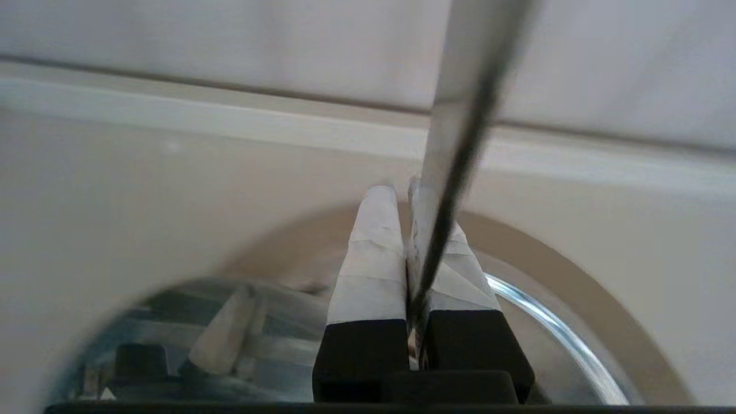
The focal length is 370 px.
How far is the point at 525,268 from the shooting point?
21.9 centimetres

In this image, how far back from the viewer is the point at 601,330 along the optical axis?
21.2 centimetres

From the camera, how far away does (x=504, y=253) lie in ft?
0.732

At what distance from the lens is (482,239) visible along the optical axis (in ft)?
0.748

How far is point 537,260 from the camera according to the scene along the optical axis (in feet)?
0.738

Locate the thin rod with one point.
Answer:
(459, 144)
